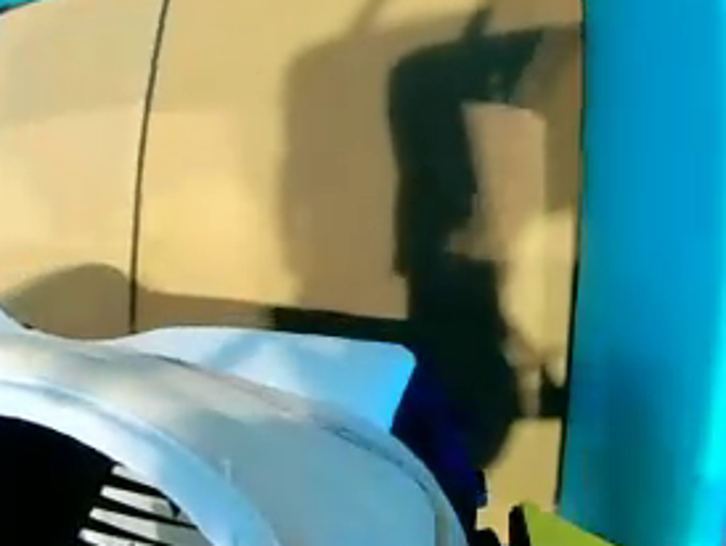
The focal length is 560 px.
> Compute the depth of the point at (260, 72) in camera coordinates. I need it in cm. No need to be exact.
26 cm.
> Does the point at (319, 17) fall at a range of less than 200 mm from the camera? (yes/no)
No.
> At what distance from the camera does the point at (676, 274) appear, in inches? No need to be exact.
5 in.
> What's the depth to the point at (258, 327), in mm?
256 mm.
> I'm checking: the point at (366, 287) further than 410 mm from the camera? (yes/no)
No.
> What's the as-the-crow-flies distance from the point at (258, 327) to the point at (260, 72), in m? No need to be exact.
0.12 m.
